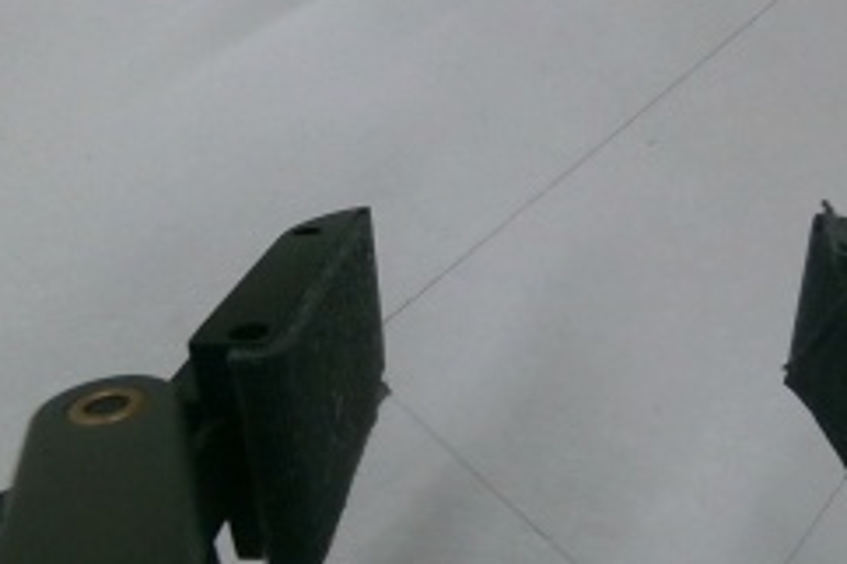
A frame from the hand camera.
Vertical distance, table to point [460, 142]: 0 cm
